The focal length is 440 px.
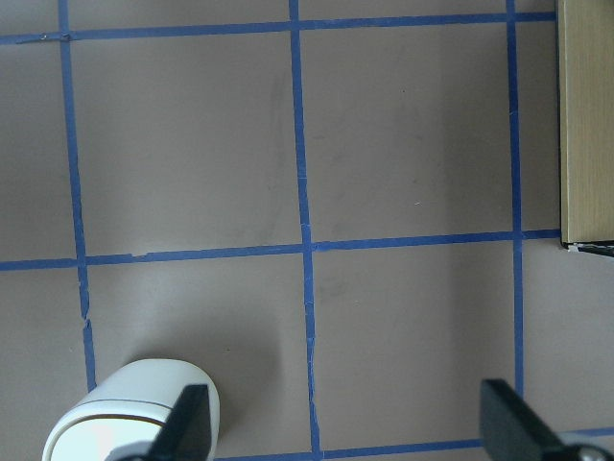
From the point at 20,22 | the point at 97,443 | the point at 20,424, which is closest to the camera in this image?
the point at 97,443

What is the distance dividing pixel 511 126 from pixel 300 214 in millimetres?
250

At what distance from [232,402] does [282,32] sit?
0.407m

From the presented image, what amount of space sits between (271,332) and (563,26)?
453 millimetres

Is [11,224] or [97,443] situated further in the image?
[11,224]

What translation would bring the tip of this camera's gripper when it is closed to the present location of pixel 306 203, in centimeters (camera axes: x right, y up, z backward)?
(-1.7, 8.7, -32.2)

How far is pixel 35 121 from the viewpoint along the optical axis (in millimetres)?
461

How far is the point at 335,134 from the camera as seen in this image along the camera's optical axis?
0.477m

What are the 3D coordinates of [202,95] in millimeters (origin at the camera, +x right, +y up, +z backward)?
(-116, 139, -468)

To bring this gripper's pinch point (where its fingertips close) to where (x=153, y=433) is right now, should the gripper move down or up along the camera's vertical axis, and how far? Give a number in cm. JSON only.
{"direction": "down", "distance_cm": 10.6}

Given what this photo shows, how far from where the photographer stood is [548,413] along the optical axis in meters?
0.512

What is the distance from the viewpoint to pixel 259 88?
18.51 inches

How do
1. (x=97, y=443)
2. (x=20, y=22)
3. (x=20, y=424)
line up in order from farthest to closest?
(x=20, y=424) > (x=20, y=22) > (x=97, y=443)

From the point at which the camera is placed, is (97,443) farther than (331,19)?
No

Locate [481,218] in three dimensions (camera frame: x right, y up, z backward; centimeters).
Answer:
(18.7, 1.0, -49.1)

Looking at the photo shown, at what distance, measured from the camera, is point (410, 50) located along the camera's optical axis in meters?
0.474

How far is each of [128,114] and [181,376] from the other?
0.902 ft

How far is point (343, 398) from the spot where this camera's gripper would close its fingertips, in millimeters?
367

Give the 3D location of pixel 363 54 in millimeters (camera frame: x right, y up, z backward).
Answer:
(54, 184, -472)

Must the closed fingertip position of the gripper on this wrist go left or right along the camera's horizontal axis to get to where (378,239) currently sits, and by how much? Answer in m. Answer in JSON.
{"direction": "right", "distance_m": 0.062}

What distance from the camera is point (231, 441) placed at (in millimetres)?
499

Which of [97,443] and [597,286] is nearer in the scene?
[97,443]

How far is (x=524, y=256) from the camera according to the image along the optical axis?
497 mm

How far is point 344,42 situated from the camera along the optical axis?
47.0cm

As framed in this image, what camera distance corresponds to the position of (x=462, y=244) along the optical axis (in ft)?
1.617

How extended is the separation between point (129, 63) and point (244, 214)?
0.196m

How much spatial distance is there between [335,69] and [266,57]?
0.074 meters
